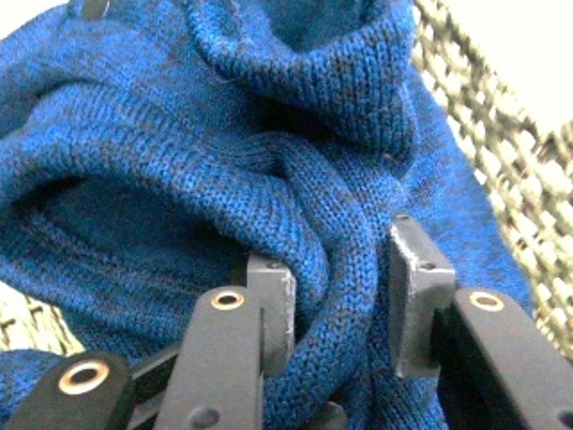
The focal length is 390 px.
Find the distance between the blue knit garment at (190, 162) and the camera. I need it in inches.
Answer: roughly 3.3 inches
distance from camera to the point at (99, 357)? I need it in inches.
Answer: roughly 2.4 inches
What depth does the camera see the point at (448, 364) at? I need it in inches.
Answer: roughly 2.8 inches
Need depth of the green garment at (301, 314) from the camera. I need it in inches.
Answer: not in view
